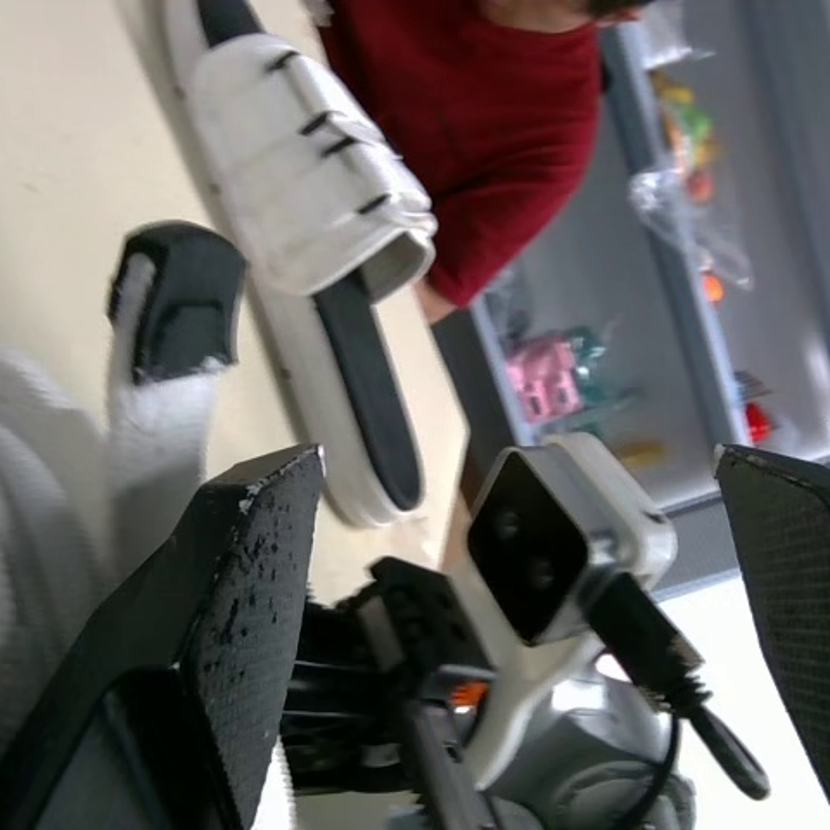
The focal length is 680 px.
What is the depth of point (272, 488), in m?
0.083
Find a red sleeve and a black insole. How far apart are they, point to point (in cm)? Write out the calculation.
Red sleeve: pixel (490, 217), depth ~ 91.0 cm
Black insole: pixel (344, 310), depth ~ 34.0 cm
Offset across the image ~ 23.4 cm
Depth offset = 91.0 - 34.0 = 57.0 cm
Straight-line distance = sqrt(offset across the image**2 + depth offset**2) = sqrt(23.4**2 + 57.0**2) = 61.6 cm
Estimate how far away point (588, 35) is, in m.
0.867
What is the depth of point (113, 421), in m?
0.089
